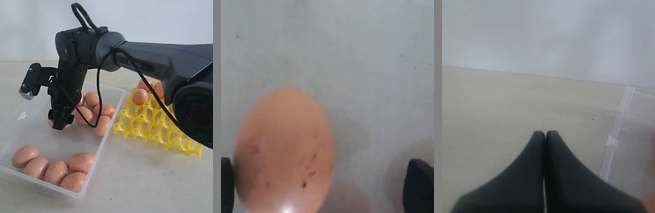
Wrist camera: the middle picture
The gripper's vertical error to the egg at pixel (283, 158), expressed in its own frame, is 0.009 metres up.
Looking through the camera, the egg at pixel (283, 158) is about 0.119 metres away.
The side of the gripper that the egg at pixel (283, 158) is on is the left.
